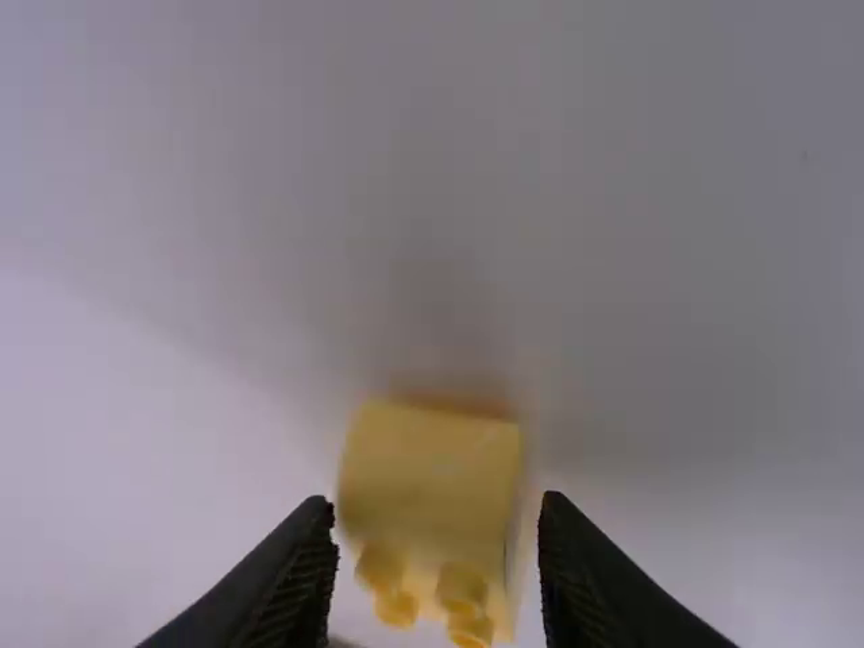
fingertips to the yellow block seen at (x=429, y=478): 0.8 cm.
